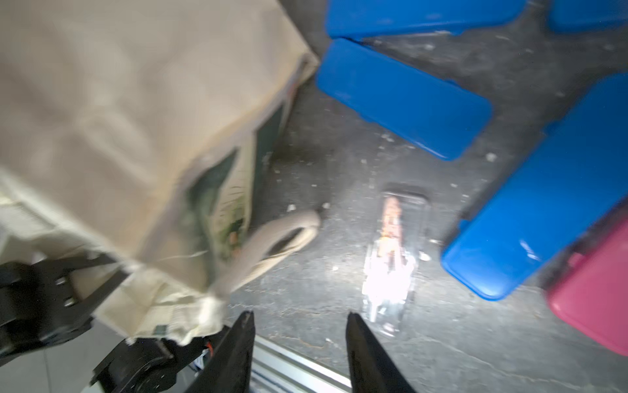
which way would the blue case @ <437, 115> have to go, left or right, to be in the middle of the frame horizontally?

left

Compared with the blue case @ <437, 115>, is the blue insert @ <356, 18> down or up in the picture?

up

